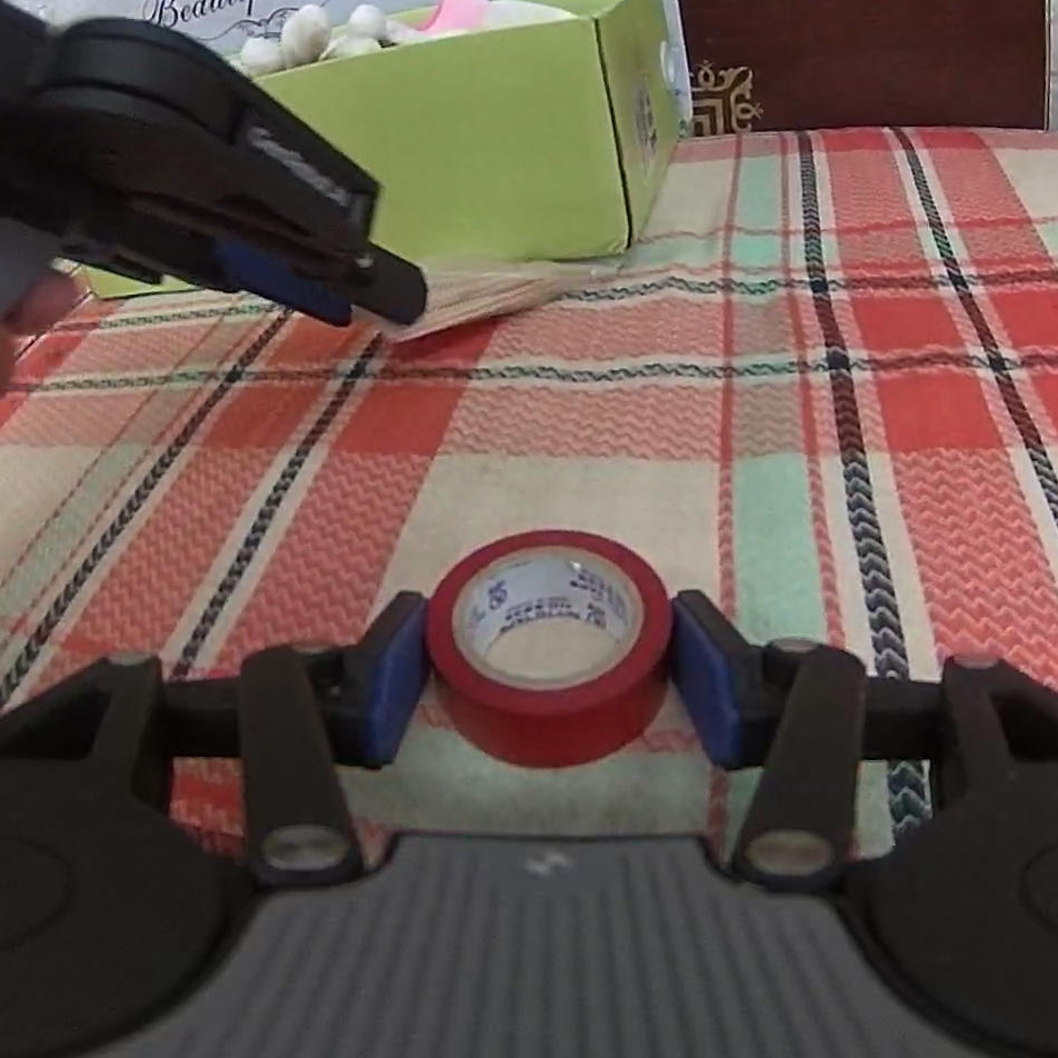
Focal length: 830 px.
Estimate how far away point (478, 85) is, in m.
0.267
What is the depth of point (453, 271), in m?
0.295
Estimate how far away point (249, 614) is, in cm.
18.5
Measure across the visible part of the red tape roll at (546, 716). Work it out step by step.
True size ~ 4.5 cm
Edge pixels: (549, 530), (549, 767)
Size in pixels = 767 - 530 = 237 px
